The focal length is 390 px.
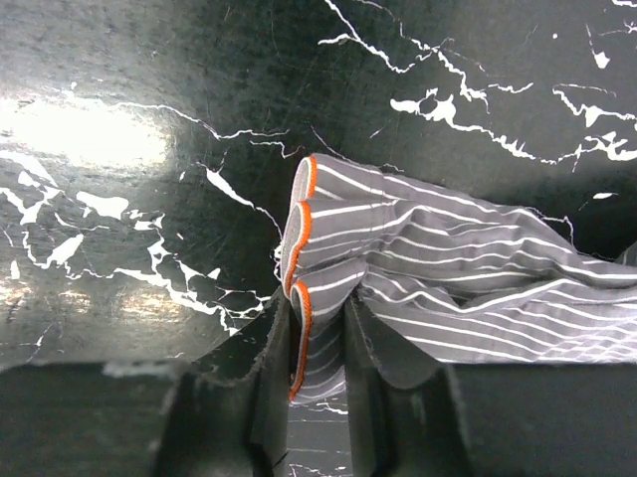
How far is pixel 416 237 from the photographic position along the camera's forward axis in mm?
142

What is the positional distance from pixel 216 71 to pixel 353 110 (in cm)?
4.6

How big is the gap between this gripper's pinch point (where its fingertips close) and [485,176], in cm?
8.2

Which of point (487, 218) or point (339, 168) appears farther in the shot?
point (487, 218)

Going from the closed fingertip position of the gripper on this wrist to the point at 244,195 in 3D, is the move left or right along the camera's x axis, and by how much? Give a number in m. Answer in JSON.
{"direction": "left", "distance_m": 0.025}

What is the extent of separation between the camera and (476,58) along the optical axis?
0.139 metres

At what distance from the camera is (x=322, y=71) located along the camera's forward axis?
12.7 centimetres

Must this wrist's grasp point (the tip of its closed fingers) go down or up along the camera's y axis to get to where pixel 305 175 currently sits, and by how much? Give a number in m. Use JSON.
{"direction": "up", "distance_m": 0.041}

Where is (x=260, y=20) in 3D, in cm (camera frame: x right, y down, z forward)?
(-1.9, -6.7, 11.7)

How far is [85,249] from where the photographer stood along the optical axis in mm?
126

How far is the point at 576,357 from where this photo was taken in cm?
17.7

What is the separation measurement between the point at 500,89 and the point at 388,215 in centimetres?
6.7

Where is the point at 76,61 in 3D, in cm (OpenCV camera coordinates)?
(-6.9, -5.1, 10.8)

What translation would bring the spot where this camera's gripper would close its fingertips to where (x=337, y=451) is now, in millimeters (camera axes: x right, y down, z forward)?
(9, 83, 40)

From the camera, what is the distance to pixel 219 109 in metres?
0.123

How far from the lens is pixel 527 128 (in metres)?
0.155

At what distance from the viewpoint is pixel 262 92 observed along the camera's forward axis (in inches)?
4.89

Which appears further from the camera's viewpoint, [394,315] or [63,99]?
[394,315]

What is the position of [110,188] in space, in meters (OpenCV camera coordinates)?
(-0.067, -0.017, 0.122)

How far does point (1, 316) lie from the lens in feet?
0.416

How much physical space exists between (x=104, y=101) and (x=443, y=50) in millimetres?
111

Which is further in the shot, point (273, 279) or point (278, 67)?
point (273, 279)

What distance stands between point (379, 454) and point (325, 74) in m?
0.111

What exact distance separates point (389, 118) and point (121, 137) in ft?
0.289

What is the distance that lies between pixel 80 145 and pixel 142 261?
41 mm
